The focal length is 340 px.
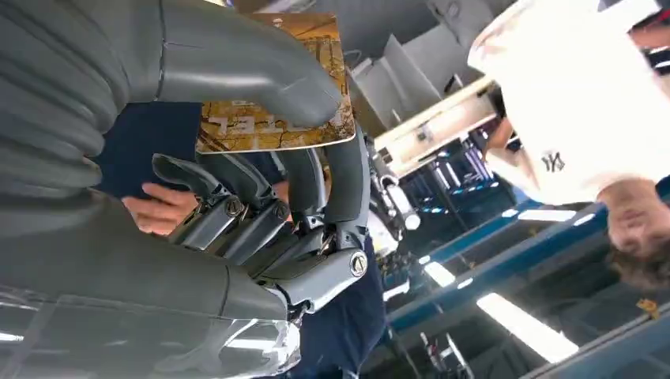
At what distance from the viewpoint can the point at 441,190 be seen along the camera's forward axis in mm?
5555

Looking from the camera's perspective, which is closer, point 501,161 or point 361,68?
point 501,161

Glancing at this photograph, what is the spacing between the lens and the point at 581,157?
100.9 cm

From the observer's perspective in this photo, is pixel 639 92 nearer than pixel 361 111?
Yes

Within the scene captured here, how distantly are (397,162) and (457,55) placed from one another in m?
1.099

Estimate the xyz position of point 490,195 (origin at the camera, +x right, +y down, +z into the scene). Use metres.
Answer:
(2.520, 0.054, 5.549)

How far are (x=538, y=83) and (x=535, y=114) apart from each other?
9.5cm

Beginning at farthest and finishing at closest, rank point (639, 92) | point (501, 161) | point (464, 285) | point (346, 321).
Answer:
point (464, 285)
point (501, 161)
point (639, 92)
point (346, 321)

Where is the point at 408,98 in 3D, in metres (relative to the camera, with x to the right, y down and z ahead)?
(0.636, -0.814, 2.959)

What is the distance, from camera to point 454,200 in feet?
18.236

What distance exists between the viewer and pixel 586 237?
3.560 meters

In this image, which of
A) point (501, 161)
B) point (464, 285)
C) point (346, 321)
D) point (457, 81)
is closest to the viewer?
point (346, 321)

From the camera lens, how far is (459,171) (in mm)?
5574

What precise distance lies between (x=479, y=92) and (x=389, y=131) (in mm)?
1027

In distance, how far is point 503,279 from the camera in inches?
148.43

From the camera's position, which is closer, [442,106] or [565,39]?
[565,39]

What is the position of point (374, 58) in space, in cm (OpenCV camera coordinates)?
(34.8, -120.2, 307.2)

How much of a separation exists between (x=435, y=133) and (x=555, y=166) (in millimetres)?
1971

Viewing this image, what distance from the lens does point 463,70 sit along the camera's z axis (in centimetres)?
301.4

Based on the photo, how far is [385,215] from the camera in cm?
203.0

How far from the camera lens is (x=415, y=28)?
2.923 metres

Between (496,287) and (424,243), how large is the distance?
1.719 m

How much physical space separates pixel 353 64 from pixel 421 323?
2.771 m
